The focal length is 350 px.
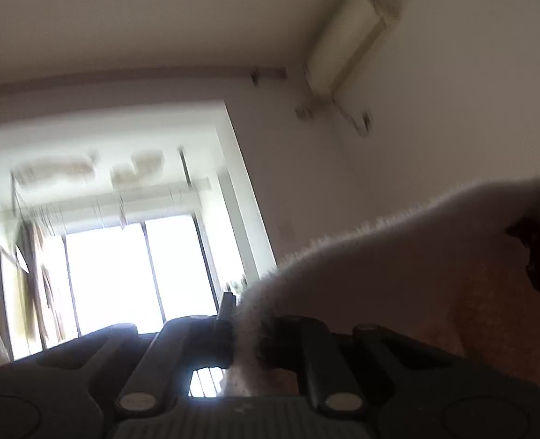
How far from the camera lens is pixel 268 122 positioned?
7.953 feet

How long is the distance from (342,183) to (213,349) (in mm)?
2422

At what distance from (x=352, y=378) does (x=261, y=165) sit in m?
2.269

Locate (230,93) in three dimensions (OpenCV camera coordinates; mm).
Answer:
(-273, -906, 2403)

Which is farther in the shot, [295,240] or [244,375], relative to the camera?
[295,240]

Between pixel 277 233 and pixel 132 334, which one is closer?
pixel 132 334

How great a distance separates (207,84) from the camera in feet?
7.768

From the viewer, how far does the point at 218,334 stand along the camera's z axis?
97 millimetres

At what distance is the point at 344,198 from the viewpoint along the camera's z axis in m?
2.409

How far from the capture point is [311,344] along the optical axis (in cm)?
8.4

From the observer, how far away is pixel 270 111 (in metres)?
2.461

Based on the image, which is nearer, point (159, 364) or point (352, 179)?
point (159, 364)

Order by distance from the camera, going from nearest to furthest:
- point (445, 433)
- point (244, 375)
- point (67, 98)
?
point (445, 433) → point (244, 375) → point (67, 98)

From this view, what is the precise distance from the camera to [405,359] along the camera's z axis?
80 millimetres

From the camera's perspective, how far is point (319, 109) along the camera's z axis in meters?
2.592

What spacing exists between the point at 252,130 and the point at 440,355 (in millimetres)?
2382

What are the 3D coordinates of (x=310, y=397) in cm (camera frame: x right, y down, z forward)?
(0.9, 3.5, 6.3)

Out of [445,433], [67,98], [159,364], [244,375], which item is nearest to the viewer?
[445,433]

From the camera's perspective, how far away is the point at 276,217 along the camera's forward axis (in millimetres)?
2219

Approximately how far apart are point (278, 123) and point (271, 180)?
0.456 meters

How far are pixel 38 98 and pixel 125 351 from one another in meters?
2.520

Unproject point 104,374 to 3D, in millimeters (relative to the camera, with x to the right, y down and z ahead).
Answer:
(-36, 35, 66)

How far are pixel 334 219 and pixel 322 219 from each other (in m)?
0.087
